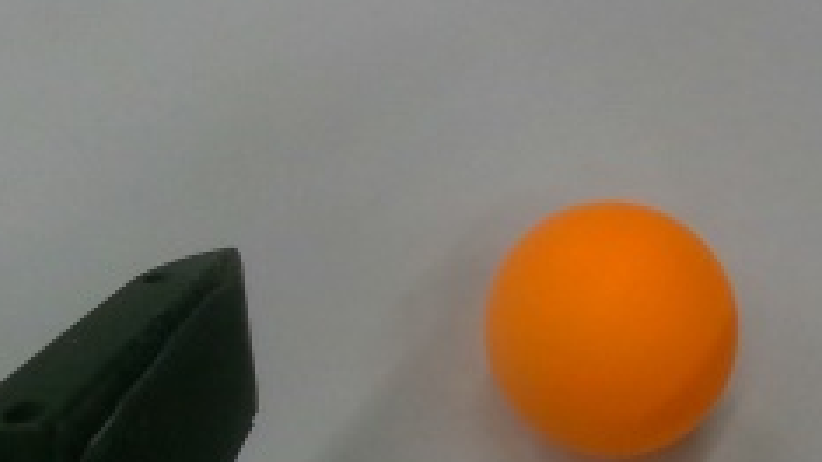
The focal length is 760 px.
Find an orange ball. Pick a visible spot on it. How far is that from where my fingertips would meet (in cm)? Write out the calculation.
Where the fingertips would meet: pixel (576, 278), depth ≈ 11.2 cm
Orange ball: pixel (613, 327), depth ≈ 10.5 cm
Forward = object depth − fingertip depth = 10.5 − 11.2 = -0.7 cm
Right of the fingertips ≈ 0.5 cm
Down from the fingertips ≈ 0.6 cm
Total distance = √(forward² + right² + down²) = √((-0.7)² + 0.5² + 0.6²) = 1.0 cm
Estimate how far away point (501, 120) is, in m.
0.17
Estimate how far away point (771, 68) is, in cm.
19.3
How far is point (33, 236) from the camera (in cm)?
14.4
